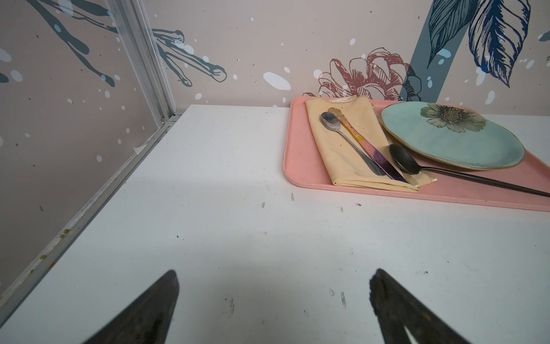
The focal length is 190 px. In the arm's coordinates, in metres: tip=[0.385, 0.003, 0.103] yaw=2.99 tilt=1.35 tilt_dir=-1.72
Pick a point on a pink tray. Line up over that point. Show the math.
Pink tray: pixel (306, 173)
Where the gripper would land: (272, 332)
Offset right in the image ~ 0.048 m
Offset up in the image ~ 0.172 m
Image right, in the arm's axes = (cos(yaw), sin(yaw)) = (cos(2.99), sin(2.99)) = (-0.989, 0.151)
Image up, in the arm's axes = (-sin(yaw), cos(yaw)) = (-0.151, -0.989)
Move = offset right * image right + offset up * image up = 0.048 * (-0.989, 0.151) + 0.172 * (-0.151, -0.989) = (-0.073, -0.163) m
New position = tip + move = (0.385, 0.003) + (-0.073, -0.163) = (0.312, -0.160) m
Length of the move = sqrt((-0.073)**2 + (-0.163)**2) = 0.179 m
Lined up before the move (within 0.02 m)? 0.179 >= 0.02, so no
